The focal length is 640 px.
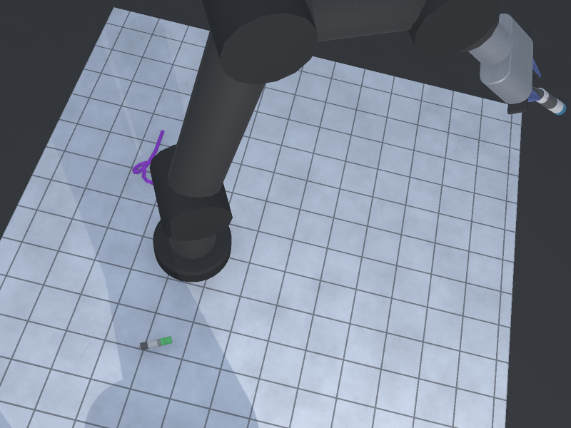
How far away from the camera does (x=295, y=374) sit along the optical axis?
90.8 cm

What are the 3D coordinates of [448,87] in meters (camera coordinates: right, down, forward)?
(0.569, -0.442, 2.248)

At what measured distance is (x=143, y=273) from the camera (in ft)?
3.127

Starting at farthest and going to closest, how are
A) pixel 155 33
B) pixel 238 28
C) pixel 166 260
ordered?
pixel 155 33, pixel 166 260, pixel 238 28

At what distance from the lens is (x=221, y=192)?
806 millimetres

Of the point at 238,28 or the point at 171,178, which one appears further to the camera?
the point at 171,178

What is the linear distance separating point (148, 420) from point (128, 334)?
4.83 inches

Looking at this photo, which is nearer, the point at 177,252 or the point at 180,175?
the point at 180,175

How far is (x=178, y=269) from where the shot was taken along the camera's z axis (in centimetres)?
92.5

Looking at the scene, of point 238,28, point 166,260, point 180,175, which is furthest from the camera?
point 166,260

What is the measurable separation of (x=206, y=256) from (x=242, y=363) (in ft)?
0.529

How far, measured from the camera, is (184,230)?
0.812 meters

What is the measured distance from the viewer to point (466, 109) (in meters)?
1.164

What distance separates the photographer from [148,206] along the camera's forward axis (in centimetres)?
100.5

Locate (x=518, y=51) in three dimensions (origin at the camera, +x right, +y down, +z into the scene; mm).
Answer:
(273, -190, 754)

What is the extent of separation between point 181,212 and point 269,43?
0.289m

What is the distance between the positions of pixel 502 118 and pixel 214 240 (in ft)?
1.915

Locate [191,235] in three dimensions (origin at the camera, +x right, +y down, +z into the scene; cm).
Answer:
(-12.1, 2.8, 83.2)

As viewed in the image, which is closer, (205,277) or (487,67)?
(487,67)

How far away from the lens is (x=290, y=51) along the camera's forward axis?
56.3 centimetres

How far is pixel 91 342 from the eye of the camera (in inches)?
35.37

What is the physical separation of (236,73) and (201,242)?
373 mm

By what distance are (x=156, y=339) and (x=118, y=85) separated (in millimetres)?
456
